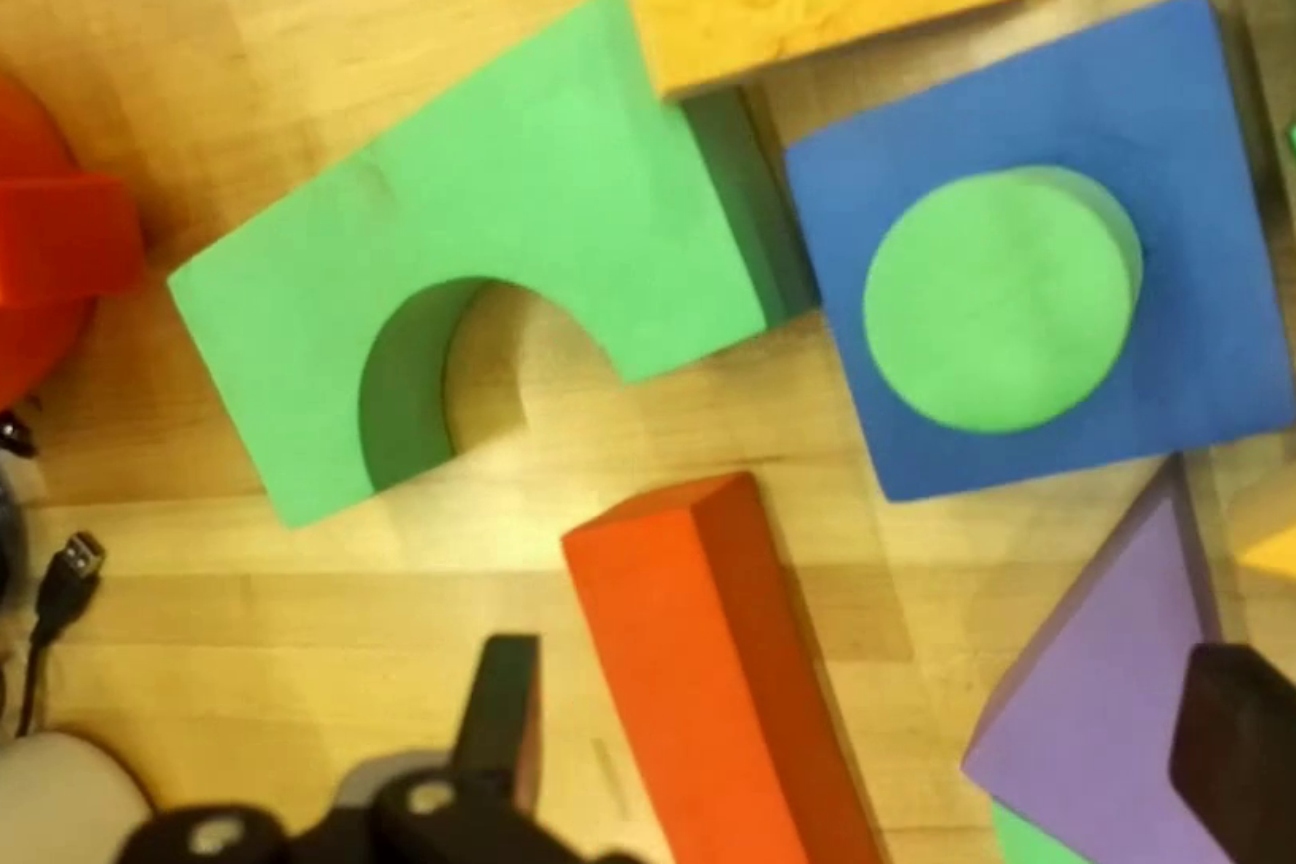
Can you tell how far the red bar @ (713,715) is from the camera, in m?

0.271

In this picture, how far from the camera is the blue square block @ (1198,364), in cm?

20.1

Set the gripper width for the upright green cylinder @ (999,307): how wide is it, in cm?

3.9

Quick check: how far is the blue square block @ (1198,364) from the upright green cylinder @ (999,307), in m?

0.053

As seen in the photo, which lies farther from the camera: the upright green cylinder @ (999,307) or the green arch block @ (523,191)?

green arch block

